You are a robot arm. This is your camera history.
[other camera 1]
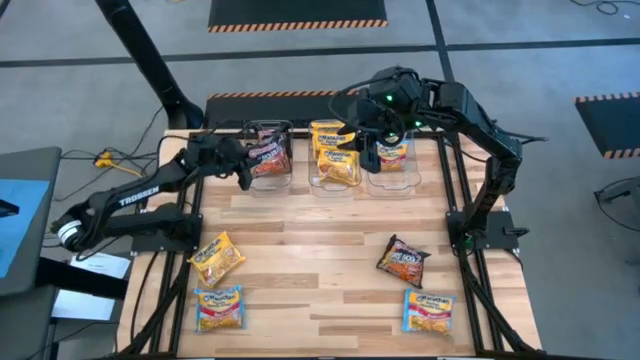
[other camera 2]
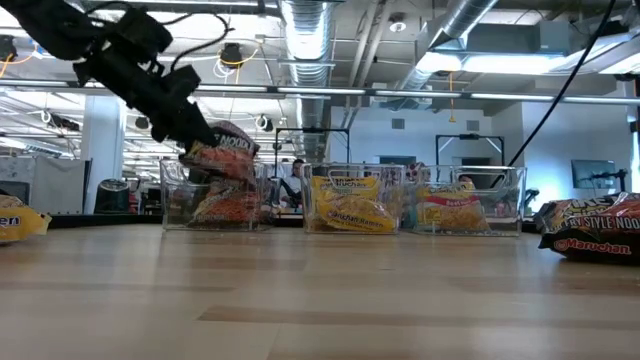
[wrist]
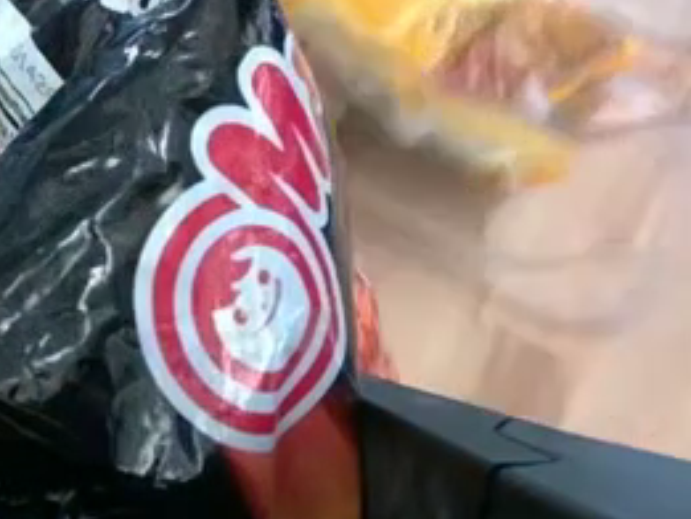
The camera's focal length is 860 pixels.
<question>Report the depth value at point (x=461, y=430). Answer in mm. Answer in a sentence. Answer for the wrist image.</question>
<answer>It's about 74 millimeters away.</answer>
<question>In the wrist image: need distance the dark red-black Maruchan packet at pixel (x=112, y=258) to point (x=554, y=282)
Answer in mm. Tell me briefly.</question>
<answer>278 millimeters or so.</answer>
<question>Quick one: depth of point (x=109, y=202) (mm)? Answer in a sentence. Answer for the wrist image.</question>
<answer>Point (x=109, y=202) sits about 78 millimeters away.</answer>
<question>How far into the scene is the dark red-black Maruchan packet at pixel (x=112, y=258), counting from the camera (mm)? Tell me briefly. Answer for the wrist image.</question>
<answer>Depth: 76 millimeters.</answer>
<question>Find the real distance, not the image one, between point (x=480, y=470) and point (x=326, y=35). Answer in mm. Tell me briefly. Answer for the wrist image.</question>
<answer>About 258 millimeters, straight-line.</answer>
